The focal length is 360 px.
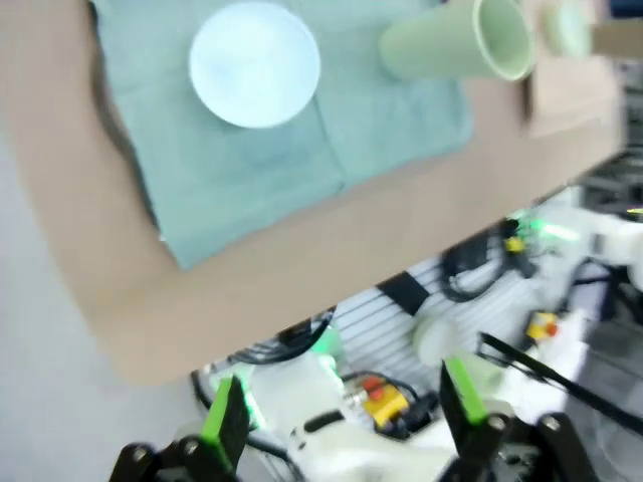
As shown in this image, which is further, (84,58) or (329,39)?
(329,39)

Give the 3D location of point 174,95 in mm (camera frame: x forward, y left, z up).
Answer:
(306, 134, 144)

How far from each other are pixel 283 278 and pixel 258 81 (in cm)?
23.1

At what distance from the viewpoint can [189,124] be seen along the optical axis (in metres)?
0.318

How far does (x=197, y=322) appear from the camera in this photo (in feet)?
1.312

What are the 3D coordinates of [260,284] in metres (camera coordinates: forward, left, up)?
(0.427, 0.066, -0.042)

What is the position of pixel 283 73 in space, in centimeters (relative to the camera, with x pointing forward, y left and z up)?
(33.2, 3.2, 17.3)

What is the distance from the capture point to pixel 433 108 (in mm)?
442

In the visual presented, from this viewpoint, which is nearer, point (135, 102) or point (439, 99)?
point (135, 102)

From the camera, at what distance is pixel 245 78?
1.035 feet

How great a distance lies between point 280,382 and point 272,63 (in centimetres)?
43.6

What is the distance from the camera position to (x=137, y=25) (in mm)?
267

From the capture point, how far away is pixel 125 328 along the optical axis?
35.5 cm

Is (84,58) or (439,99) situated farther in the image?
(439,99)

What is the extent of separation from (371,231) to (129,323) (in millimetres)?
325

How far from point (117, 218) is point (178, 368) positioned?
0.638ft

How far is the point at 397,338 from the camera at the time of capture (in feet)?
2.486

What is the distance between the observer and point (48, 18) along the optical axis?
22.2 cm

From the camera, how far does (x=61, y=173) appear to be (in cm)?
27.8

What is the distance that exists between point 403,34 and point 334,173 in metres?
0.173

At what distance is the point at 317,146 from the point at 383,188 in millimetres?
130
